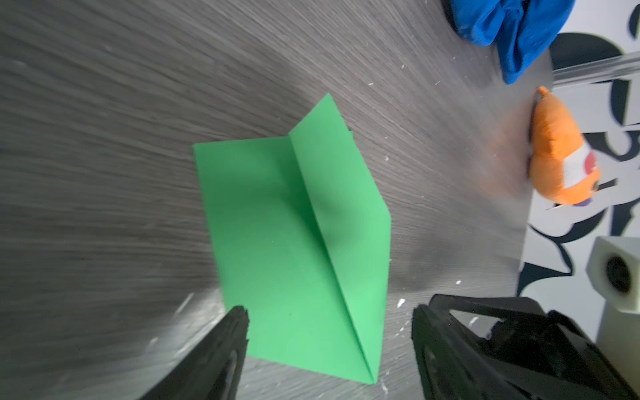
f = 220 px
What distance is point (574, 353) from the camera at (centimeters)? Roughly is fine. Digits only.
14
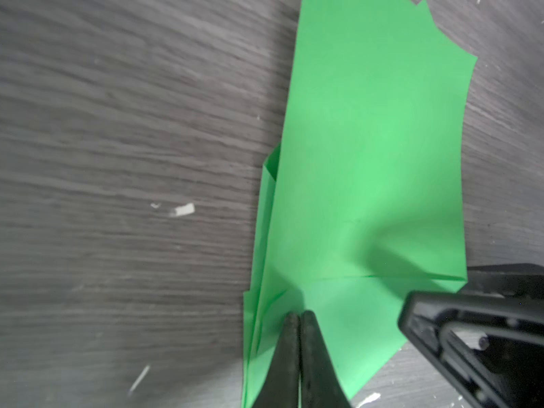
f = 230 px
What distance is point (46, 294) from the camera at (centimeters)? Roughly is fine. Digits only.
7
